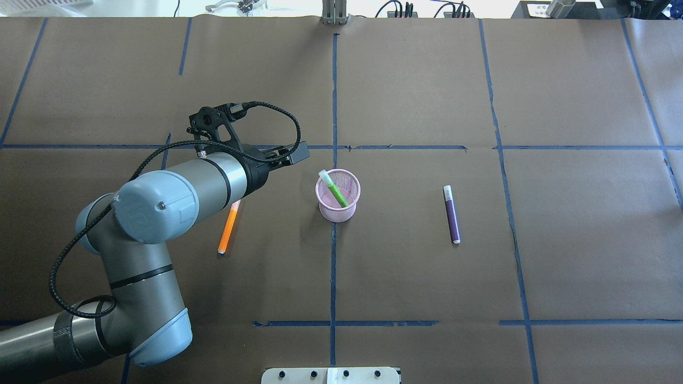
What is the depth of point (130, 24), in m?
1.026
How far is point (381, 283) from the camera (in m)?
0.787
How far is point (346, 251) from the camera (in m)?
0.810
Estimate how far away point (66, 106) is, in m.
0.931
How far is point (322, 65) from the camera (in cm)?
98.1
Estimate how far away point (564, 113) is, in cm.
93.6
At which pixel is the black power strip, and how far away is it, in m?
(398, 12), 1.133 m
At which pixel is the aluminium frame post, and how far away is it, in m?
(334, 12), 0.992 m
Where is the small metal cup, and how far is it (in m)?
(559, 9), 1.076 m
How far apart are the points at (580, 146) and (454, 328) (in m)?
0.540
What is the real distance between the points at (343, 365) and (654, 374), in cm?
60.9
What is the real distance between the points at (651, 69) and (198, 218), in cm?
118.1
